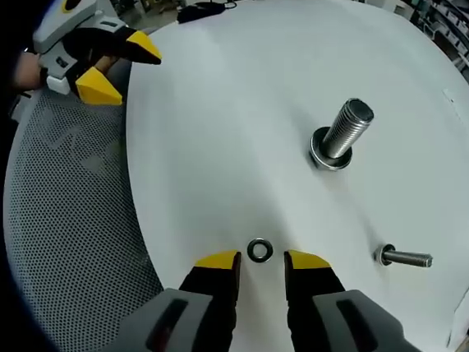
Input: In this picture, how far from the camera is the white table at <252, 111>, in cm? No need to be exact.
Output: 16 cm
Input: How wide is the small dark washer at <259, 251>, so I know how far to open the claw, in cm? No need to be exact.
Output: 2 cm
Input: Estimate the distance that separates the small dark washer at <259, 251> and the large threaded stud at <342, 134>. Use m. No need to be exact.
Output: 0.10 m
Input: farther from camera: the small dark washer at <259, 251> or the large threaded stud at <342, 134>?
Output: the small dark washer
